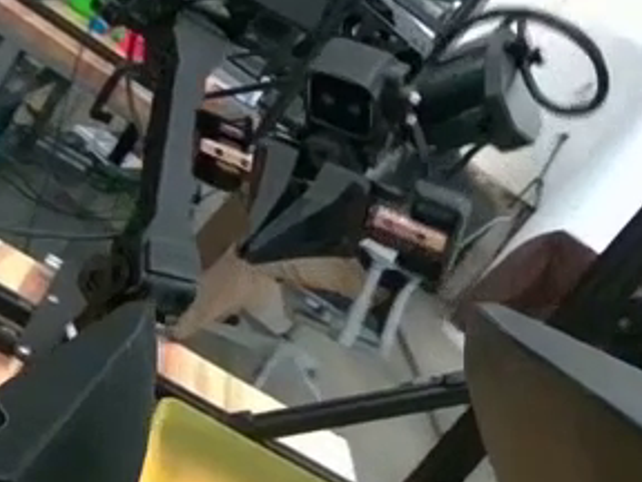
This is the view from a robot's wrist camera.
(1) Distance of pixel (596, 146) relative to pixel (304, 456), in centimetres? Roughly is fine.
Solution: The 3D distance between pixel (304, 456) and pixel (596, 146) comes to 425 cm.
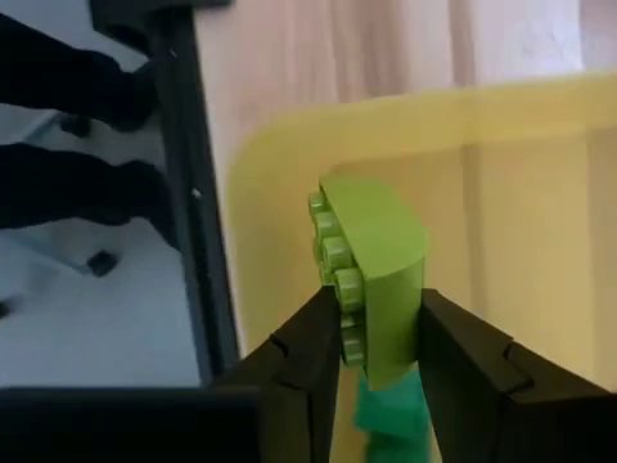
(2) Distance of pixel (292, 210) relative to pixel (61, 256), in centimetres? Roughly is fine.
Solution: The 3D distance between pixel (61, 256) and pixel (292, 210) comes to 127 cm.
